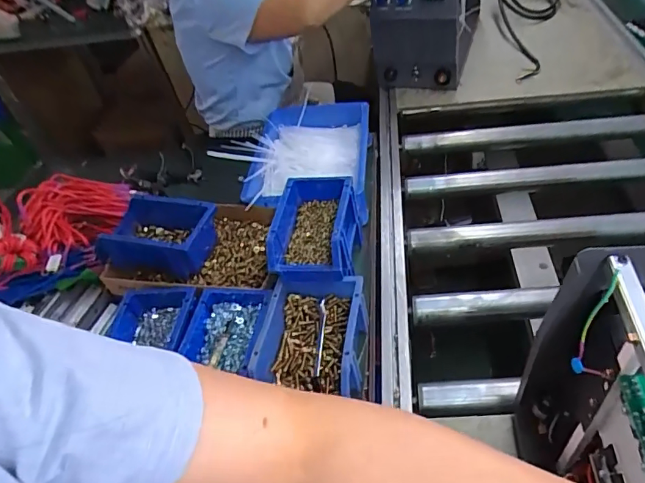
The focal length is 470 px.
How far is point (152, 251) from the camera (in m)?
0.686
